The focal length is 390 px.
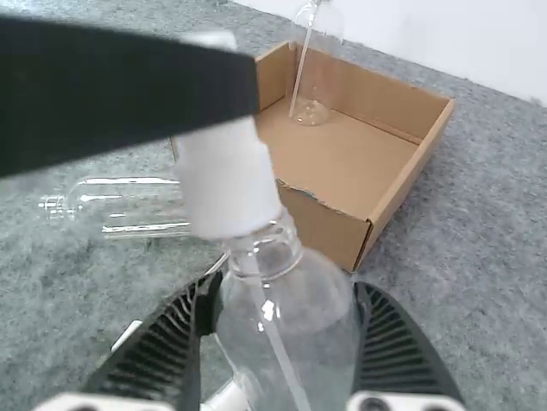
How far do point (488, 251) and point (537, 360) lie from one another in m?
0.08

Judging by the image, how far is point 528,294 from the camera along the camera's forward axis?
25.2 cm

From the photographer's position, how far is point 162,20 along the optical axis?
47.7 cm

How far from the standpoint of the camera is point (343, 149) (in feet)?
1.14

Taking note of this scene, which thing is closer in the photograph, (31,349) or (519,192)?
(31,349)

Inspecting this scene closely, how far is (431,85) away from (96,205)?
0.35 metres

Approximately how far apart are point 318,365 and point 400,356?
0.03 m

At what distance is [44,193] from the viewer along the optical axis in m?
0.29

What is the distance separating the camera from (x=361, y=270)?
0.26 m

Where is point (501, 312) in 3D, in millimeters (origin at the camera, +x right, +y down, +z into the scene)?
(143, 67, 242)

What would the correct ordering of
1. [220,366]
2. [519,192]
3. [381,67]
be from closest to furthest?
[220,366] → [519,192] → [381,67]

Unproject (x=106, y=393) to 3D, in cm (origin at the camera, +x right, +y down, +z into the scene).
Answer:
(-3.5, 4.0, 8.3)

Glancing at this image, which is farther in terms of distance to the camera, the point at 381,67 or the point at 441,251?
the point at 381,67

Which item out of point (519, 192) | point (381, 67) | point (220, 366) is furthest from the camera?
point (381, 67)

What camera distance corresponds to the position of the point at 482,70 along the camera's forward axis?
16.46 inches

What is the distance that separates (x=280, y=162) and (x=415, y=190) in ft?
0.37

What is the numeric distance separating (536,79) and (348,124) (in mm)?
209

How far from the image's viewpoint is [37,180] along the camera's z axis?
11.79 inches

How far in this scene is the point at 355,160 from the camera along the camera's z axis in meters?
0.34

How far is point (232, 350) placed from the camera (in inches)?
4.55

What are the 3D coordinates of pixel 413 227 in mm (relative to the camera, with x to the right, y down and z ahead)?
(103, 16, 284)

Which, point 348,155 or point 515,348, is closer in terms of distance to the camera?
point 515,348

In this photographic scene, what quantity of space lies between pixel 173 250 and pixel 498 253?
225 mm
